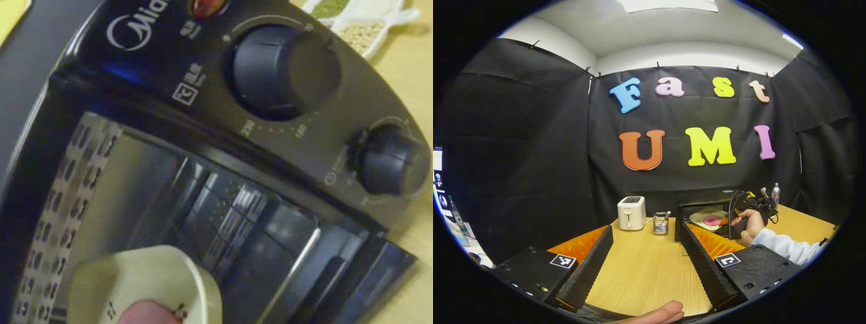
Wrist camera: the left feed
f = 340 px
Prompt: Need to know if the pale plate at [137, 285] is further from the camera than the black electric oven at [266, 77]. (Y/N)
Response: Y

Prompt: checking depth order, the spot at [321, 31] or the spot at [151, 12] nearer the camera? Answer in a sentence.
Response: The nearer to the camera, of the spot at [321, 31] and the spot at [151, 12], is the spot at [151, 12].

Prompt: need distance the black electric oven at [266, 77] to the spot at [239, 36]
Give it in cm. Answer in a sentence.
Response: The spot at [239, 36] lies at a distance from the black electric oven at [266, 77] of about 2.0 centimetres.

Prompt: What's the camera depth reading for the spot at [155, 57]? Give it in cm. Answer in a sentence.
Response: The camera sees the spot at [155, 57] at a depth of 9.0 centimetres.

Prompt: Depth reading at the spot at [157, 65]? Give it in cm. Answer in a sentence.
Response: The z-distance from the camera to the spot at [157, 65] is 9.1 centimetres.

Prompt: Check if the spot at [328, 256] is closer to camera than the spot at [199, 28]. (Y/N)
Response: N

